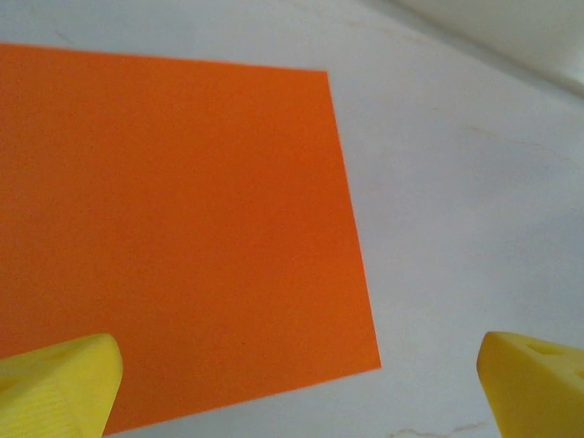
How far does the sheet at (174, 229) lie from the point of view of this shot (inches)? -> 7.4
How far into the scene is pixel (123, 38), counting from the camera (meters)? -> 0.204
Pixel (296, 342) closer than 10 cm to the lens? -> No
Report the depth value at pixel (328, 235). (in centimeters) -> 21.5
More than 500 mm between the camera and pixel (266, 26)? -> No
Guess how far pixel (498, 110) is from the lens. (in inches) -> 11.7
